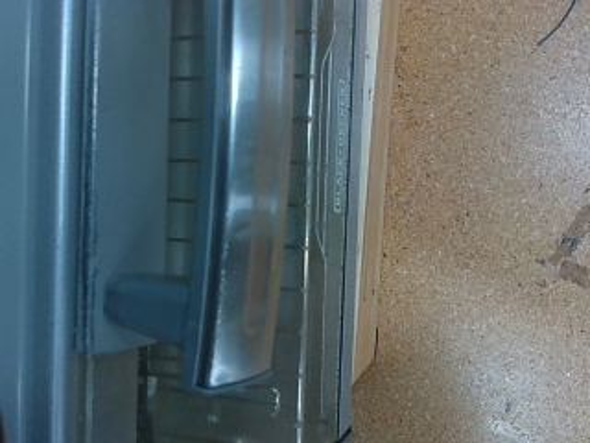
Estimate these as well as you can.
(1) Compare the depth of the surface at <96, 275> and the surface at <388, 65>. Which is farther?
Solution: the surface at <388, 65>
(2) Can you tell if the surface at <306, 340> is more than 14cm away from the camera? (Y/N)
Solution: Y
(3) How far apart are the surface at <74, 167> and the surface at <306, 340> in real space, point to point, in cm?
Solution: 13.6cm
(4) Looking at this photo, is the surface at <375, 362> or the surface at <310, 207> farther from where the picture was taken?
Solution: the surface at <375, 362>
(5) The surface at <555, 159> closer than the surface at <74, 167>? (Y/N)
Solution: N
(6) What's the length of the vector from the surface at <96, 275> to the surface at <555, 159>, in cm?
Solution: 28.0cm
